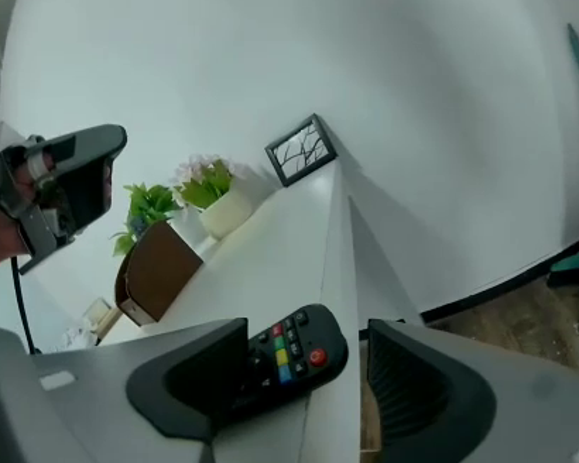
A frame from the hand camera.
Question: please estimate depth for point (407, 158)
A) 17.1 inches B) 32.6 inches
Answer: A) 17.1 inches

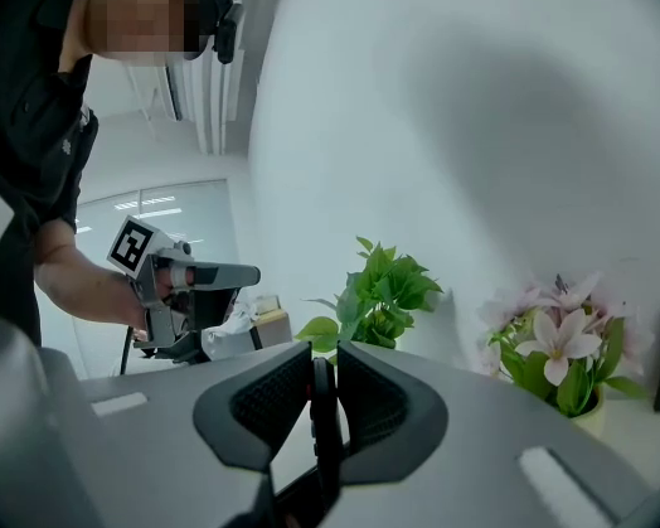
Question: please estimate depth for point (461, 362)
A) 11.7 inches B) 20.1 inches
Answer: A) 11.7 inches

